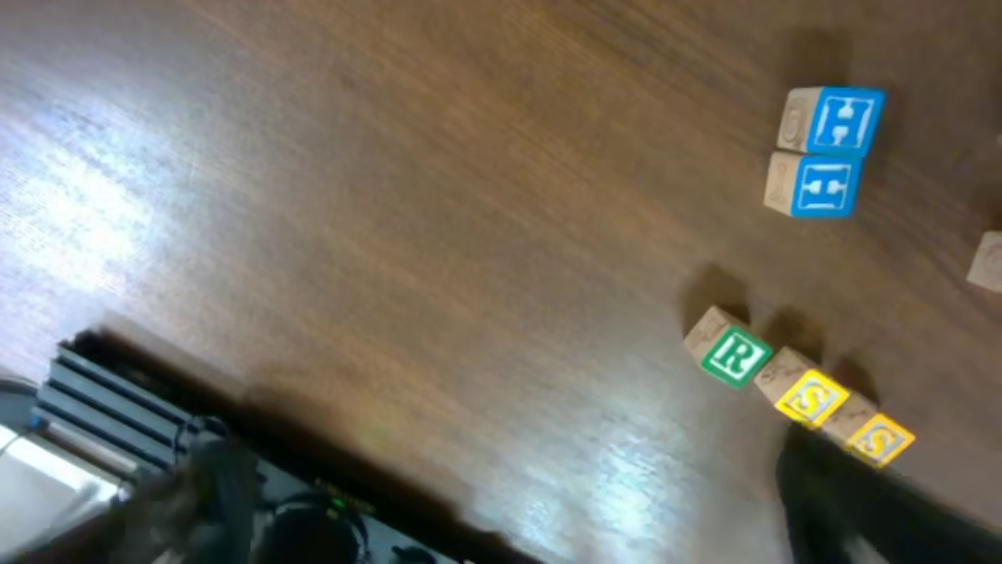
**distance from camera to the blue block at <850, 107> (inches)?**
9.5 in

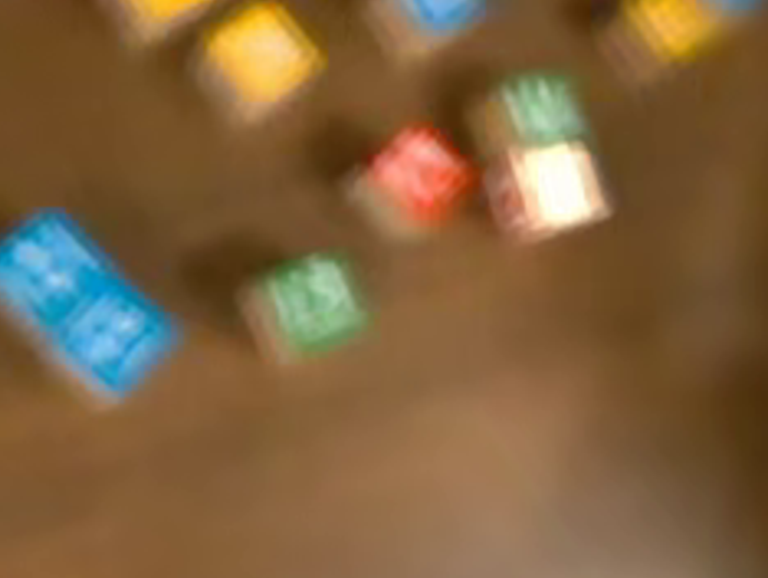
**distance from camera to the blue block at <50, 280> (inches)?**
14.0 in

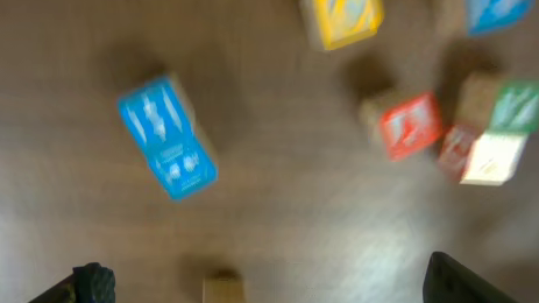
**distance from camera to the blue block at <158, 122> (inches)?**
7.5 in

